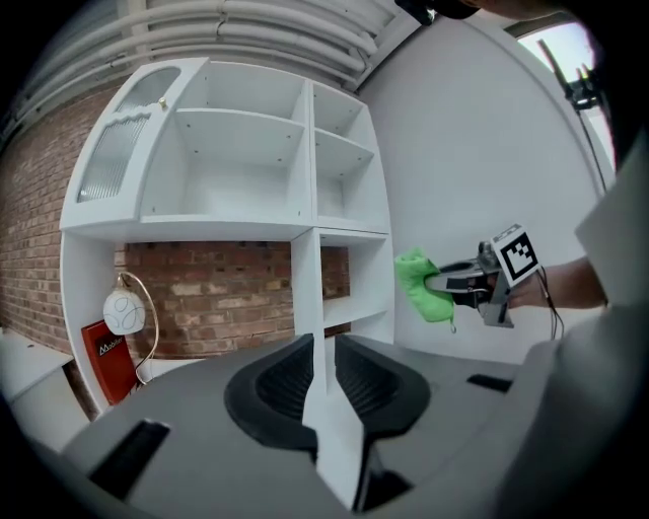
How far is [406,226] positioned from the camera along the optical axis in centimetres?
78.5

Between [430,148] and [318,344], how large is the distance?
100.0 centimetres

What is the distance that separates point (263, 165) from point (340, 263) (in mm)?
571

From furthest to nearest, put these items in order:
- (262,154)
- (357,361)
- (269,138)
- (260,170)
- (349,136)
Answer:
(349,136) > (260,170) > (262,154) > (269,138) > (357,361)

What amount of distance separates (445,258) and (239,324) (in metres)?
0.945

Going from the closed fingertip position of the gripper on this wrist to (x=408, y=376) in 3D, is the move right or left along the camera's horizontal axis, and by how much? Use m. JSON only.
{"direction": "right", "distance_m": 0.025}

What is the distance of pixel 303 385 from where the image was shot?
0.084 m

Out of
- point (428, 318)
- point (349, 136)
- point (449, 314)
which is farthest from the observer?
point (349, 136)

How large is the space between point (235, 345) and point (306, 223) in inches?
22.43

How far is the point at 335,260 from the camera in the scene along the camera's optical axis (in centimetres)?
75.5

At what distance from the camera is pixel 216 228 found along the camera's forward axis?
12.87 inches

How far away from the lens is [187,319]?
45.5 centimetres

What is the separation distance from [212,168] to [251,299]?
1.795 ft

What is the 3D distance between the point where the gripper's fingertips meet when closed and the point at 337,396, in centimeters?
49.4

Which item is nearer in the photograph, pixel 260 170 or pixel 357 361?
pixel 357 361

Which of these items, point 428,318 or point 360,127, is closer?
point 428,318

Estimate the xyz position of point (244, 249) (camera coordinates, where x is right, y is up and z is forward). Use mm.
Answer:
(-319, 38, 575)

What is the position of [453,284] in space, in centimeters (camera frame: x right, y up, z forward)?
(21.3, -4.1, 20.6)

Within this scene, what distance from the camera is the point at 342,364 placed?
94 millimetres

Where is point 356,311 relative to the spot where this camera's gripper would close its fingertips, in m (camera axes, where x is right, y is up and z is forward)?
(0.094, -0.112, 0.352)

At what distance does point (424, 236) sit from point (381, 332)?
0.517 meters

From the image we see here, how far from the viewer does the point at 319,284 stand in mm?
380

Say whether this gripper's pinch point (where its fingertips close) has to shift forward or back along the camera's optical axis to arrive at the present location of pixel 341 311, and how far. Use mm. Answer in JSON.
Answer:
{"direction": "forward", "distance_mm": 364}

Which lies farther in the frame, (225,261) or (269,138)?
(225,261)

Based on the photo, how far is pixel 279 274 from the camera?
2.078 feet

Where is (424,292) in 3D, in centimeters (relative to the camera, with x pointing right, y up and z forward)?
(18.6, -6.2, 25.1)

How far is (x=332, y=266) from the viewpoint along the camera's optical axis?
29.45 inches
